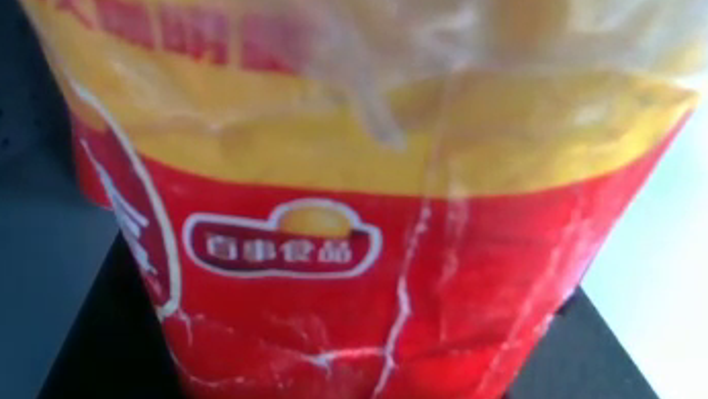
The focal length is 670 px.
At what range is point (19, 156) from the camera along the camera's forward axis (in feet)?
1.279

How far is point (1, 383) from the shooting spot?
0.994ft

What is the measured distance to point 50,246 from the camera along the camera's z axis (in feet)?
1.175

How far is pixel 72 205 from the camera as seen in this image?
38.0 cm
